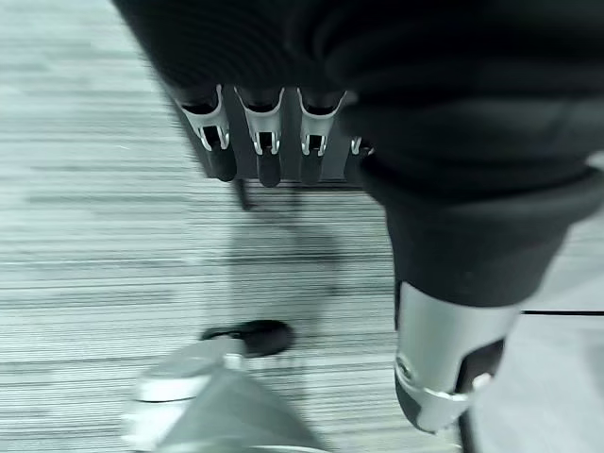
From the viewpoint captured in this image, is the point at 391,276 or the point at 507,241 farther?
the point at 391,276

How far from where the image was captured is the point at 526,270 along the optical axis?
0.217ft

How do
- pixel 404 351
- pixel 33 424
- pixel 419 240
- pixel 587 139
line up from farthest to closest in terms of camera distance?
pixel 33 424 > pixel 404 351 > pixel 419 240 > pixel 587 139

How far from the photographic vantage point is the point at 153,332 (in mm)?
583

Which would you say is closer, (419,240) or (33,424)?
(419,240)

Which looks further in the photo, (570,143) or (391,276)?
(391,276)

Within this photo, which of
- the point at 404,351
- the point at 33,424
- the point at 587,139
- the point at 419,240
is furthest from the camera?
the point at 33,424

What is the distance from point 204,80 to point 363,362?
0.64m

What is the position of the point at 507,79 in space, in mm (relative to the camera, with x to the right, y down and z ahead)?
(30, -25, 45)

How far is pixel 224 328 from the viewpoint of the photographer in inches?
23.57

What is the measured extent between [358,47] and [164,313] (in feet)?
2.10

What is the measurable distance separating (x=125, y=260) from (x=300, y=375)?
1.402 ft

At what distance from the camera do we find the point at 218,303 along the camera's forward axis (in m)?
0.61

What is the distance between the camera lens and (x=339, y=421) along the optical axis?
59.4cm

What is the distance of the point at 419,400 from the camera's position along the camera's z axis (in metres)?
0.10

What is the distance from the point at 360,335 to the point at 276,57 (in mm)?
625

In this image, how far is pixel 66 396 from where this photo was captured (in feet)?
1.80

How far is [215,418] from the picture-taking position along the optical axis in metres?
0.23

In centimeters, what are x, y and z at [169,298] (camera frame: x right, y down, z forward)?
(-28.2, 11.3, 59.9)

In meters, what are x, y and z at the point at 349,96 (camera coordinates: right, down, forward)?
(0.015, -0.053, 0.107)

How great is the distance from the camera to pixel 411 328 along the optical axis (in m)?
0.09

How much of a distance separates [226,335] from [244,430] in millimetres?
394

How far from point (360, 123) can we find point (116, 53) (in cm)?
89.0
